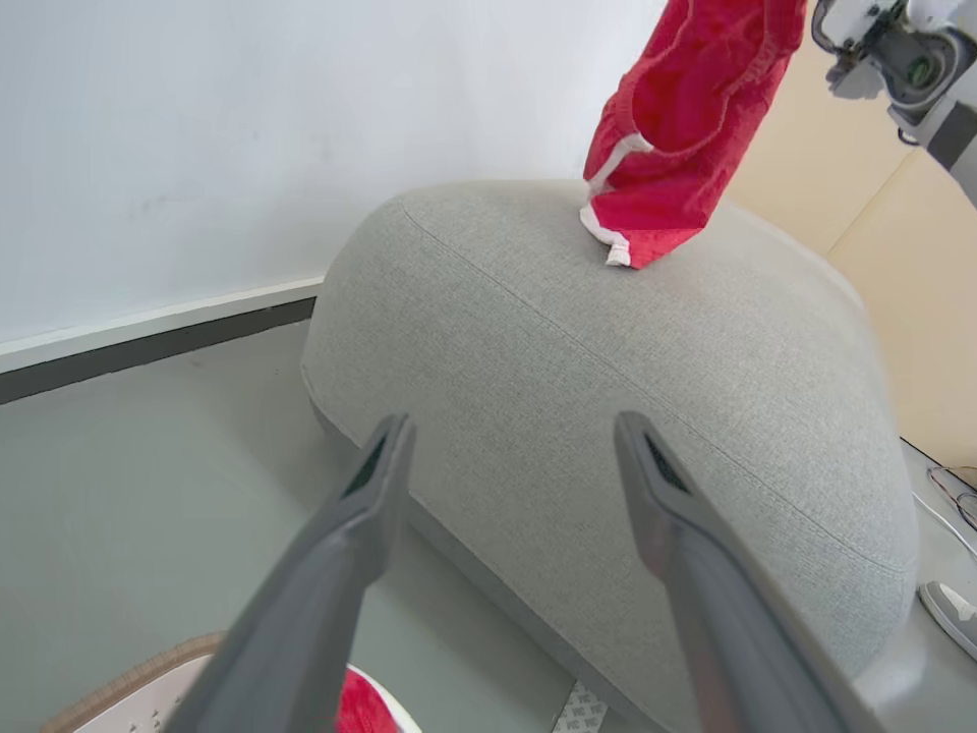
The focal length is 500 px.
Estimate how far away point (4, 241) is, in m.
0.405
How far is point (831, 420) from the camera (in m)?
0.396
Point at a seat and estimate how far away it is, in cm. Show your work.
Pixel: (562, 408)
Opposite edges: (372, 214), (907, 617)
Span in pixels = sqrt((907 - 372)^2 + (617 - 214)^2) = 670 px
Actual span: about 52.8 cm
Depth = focal length * actual span / span in pixels = 500 * 52.8 / 670 = 39.4 cm
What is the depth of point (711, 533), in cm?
7.3
